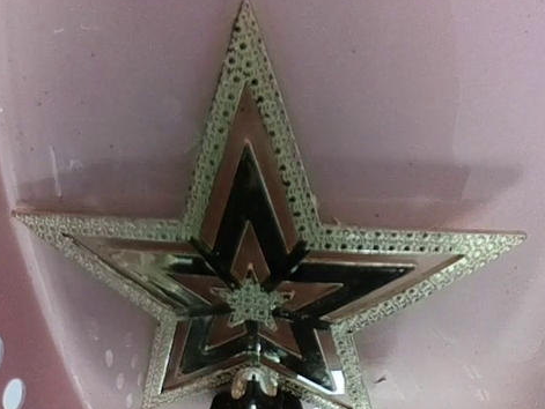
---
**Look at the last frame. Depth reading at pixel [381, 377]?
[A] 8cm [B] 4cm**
A

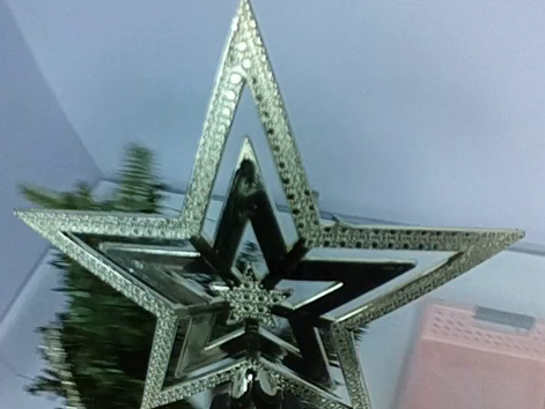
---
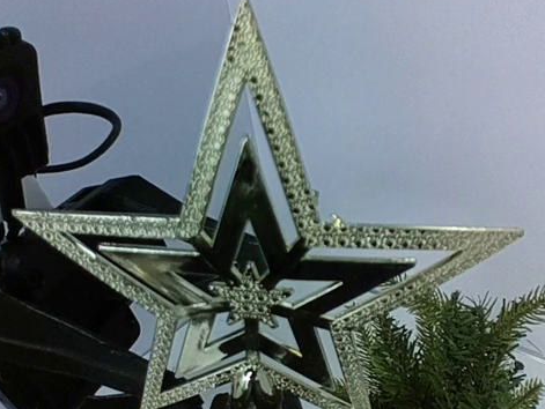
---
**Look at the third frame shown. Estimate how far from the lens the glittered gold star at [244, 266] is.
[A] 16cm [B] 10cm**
B

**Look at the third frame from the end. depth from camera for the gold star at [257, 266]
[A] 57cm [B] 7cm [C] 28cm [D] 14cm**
B

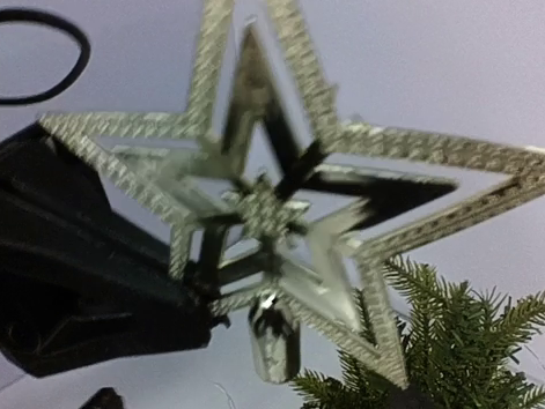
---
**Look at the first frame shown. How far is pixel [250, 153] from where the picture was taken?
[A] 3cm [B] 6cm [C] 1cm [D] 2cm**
B

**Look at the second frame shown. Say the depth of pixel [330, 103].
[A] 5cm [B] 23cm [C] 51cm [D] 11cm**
C

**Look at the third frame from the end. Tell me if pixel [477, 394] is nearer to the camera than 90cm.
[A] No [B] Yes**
B

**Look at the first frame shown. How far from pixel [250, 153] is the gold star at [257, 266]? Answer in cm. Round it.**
2cm

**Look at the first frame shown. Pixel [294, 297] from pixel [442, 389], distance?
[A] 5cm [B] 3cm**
A

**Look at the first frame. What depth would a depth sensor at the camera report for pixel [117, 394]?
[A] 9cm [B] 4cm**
A

